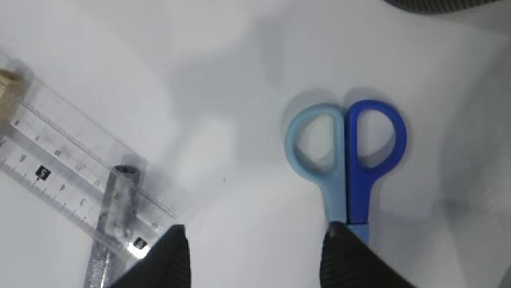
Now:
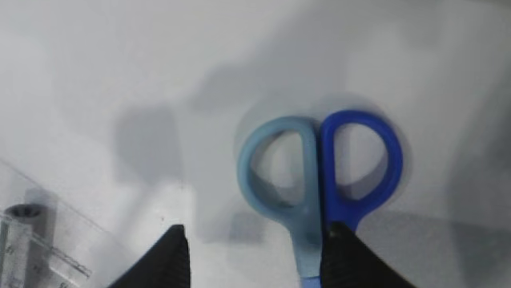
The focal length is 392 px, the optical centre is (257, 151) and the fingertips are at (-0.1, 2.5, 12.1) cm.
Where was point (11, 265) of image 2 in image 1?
[116, 208]
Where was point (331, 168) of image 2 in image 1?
[355, 144]
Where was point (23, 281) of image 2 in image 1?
[124, 221]
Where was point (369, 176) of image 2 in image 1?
[381, 150]
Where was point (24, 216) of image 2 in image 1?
[125, 172]
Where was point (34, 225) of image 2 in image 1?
[133, 179]
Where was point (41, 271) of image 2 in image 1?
[138, 213]
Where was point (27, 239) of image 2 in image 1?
[128, 189]
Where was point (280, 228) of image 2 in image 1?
[314, 188]
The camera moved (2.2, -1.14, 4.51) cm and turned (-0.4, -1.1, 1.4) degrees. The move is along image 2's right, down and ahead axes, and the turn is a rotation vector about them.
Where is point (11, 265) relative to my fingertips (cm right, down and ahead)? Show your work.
In image 1: (116, 208)
Lens distortion: small
With the camera's turn undone = (116, 208) rotated by (0.4, 1.1, -1.4) degrees = (126, 208)
Parallax in x = 126 - 11 = 115 px
Pixels from centre = 126 - 257 = -131 px
Depth = (focal length * move right - pixels from centre * move ahead) / parallax = (392 * 2.2 - (-131) * 4.51) / 115 = (862.4 - (-590.81)) / 115 = 1453.21 / 115 = 12.6 cm
Right of the camera = (x - centre x) * depth / focal length = (11 - 257) * 12.6 / 392 = -7.9 cm
Down from the camera = (y - centre y) * depth / focal length = (265 - 151) * 12.6 / 392 = 3.7 cm
From the fingertips = (right, down, depth) - fingertips = (-7.9, 3.7, 12.6) - (-0.1, 2.5, 12.1) = (-7.8, 1.2, 0.5) cm
Between the fingers? no
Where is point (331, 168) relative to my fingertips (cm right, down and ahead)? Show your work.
In image 1: (355, 144)
Lens distortion: small
With the camera's turn undone = (355, 144) rotated by (0.4, 1.1, -1.4) degrees = (363, 139)
Parallax in x = 363 - 331 = 32 px
Pixels from centre = 363 - 257 = 106 px
Depth = (focal length * move right - pixels from centre * move ahead) / parallax = (392 * 2.2 - 106 * 4.51) / 32 = (862.4 - 478.06) / 32 = 384.34 / 32 = 12.0 cm
Right of the camera = (x - centre x) * depth / focal length = (331 - 257) * 12.0 / 392 = 2.3 cm
Down from the camera = (y - centre y) * depth / focal length = (168 - 151) * 12.0 / 392 = 0.5 cm
From the fingertips = (right, down, depth) - fingertips = (2.3, 0.5, 12.0) - (-0.1, 2.5, 12.1) = (2.4, -2.0, -0.1) cm
Between the fingers? no
